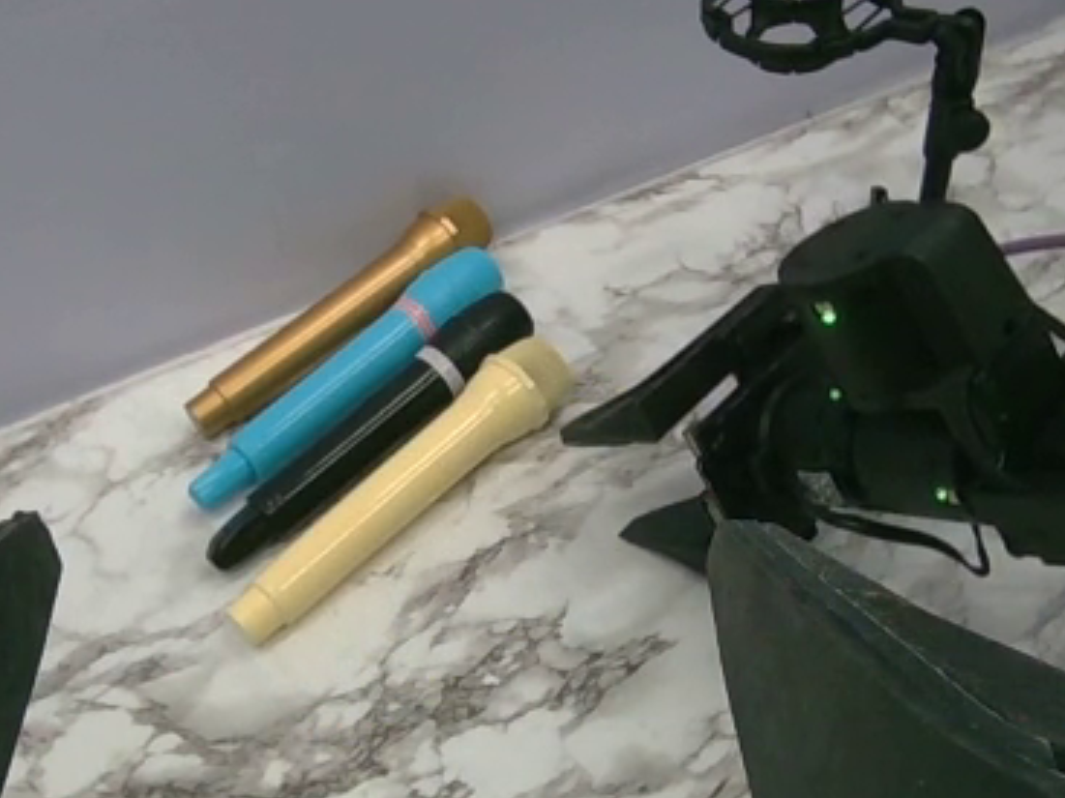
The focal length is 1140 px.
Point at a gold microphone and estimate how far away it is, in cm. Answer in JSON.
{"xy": [346, 311], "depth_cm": 70.7}
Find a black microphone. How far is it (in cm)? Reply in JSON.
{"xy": [384, 430], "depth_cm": 64.0}
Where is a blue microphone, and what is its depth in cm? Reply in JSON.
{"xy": [355, 375], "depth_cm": 66.5}
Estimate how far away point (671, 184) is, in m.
0.802
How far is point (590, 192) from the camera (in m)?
0.802
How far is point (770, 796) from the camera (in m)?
0.126
